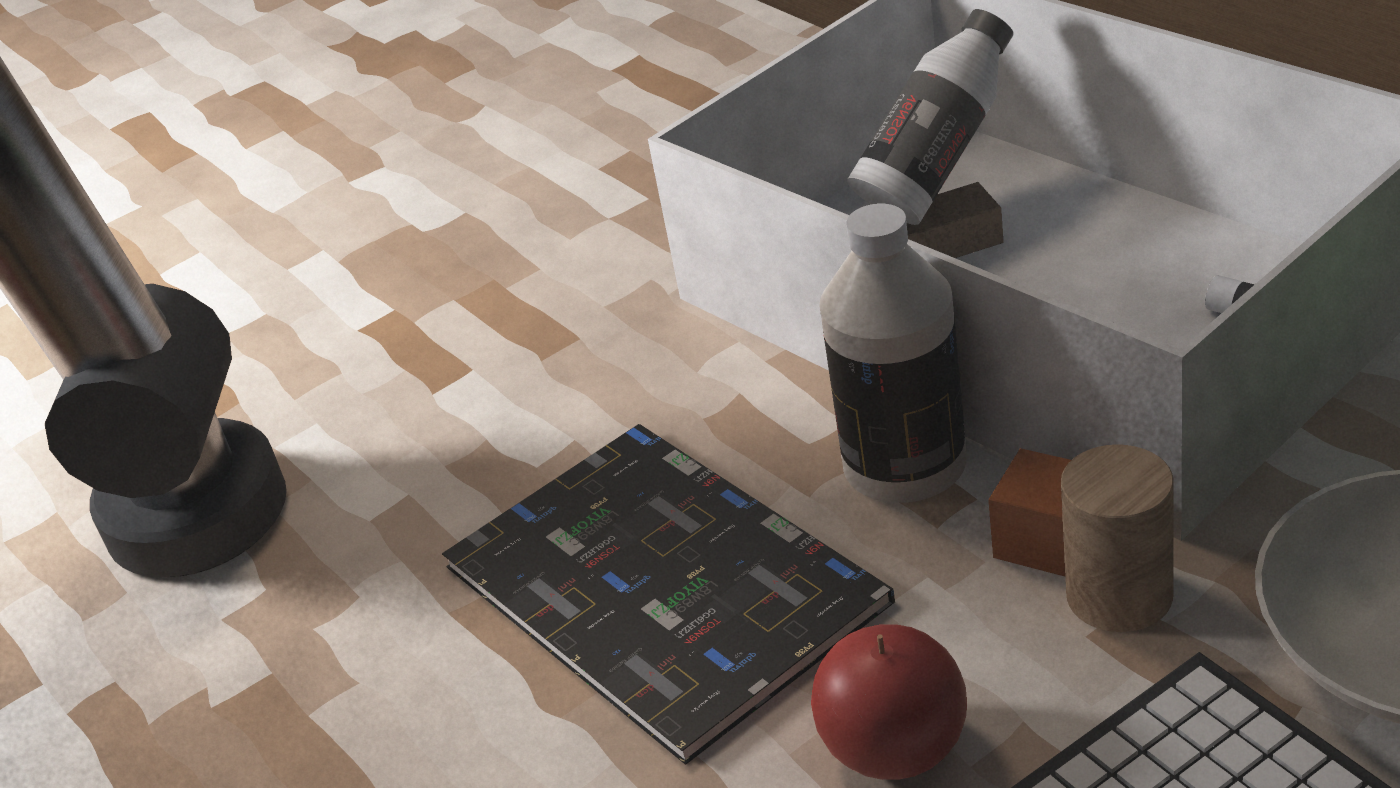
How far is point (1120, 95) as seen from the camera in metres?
1.159

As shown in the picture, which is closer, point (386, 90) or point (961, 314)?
point (961, 314)

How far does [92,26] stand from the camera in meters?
1.664

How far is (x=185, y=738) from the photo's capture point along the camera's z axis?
37.08 inches

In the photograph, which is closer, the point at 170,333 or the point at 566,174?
the point at 170,333

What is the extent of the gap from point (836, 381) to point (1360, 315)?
290 millimetres

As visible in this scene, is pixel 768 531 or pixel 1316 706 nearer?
pixel 1316 706

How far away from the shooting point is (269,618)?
1.003m

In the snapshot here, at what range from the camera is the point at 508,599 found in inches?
38.14

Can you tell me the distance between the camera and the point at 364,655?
969 mm

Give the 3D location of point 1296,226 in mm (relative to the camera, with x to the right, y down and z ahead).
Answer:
(363, -102, 1111)

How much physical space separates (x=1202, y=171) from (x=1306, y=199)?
0.238 ft

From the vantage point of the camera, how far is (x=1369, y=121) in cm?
103.1

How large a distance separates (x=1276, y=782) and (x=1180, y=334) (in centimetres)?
34.1

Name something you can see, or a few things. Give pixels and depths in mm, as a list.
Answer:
- bottle (893, 364): 936 mm

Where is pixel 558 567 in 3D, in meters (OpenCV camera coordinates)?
(-0.076, 0.093, 0.982)

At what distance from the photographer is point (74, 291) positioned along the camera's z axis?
0.948m

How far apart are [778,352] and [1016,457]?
21.6cm
